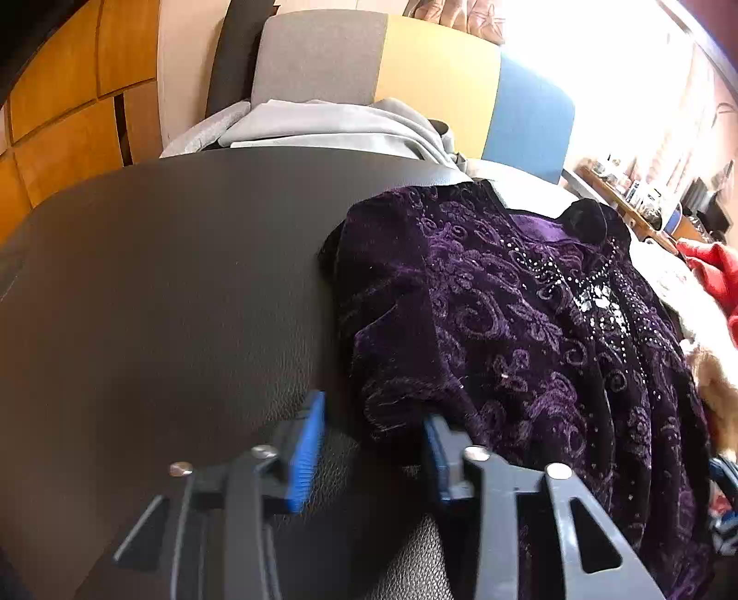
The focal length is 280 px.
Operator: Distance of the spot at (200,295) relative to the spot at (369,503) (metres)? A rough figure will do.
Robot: Roughly 0.15 m.
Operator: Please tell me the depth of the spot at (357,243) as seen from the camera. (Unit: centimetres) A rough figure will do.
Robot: Somewhere near 17 cm.
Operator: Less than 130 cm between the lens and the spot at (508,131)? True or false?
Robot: True.
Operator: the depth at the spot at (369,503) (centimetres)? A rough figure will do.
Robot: 10 cm from the camera.
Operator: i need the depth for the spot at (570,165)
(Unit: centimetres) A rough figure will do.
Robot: Roughly 102 cm.
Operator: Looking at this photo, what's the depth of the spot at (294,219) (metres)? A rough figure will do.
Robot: The spot at (294,219) sits about 0.21 m away.
